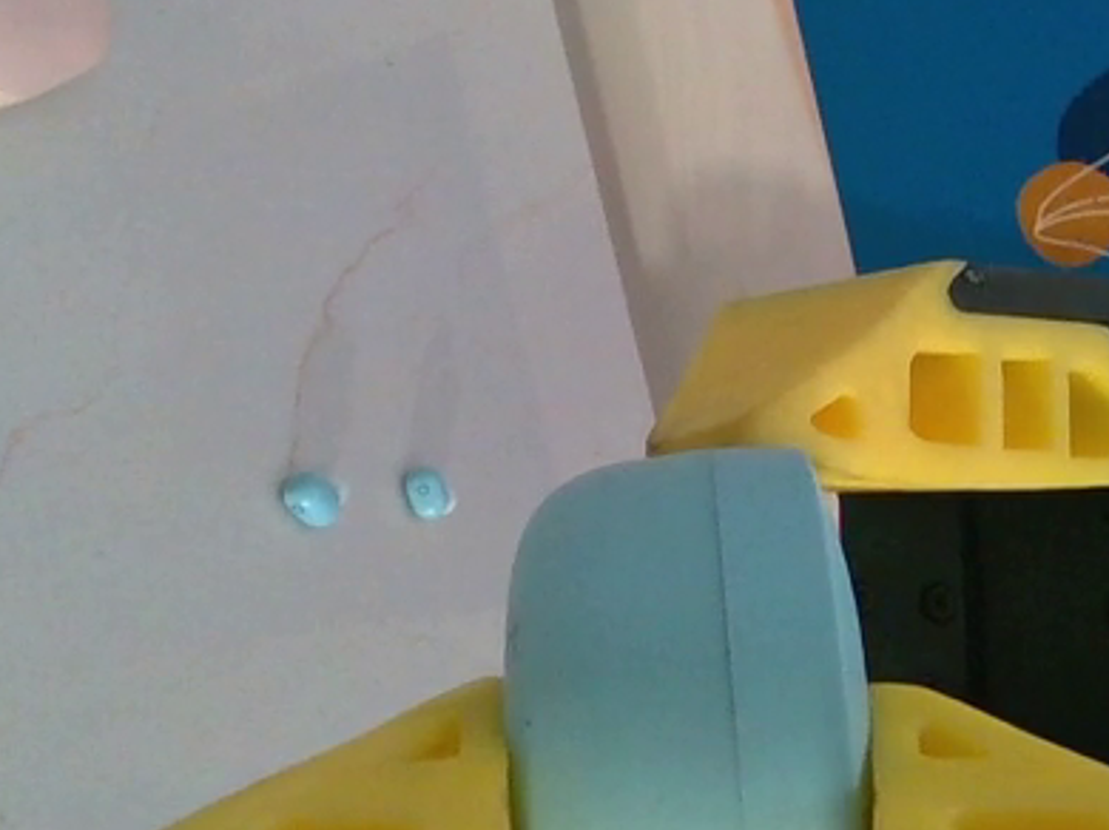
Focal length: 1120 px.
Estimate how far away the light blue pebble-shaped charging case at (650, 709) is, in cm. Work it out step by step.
Actual size ≈ 2.6 cm
Edge pixels: (507, 715), (865, 701)
Apparent size = √((865 - 507)² + (715 - 701)²) = 358 px
Depth = focal length · actual size / apparent size = 1120 · 2.6 / 358 = 8.1 cm
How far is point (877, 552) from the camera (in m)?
0.19
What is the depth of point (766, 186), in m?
0.72
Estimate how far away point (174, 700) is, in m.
0.33
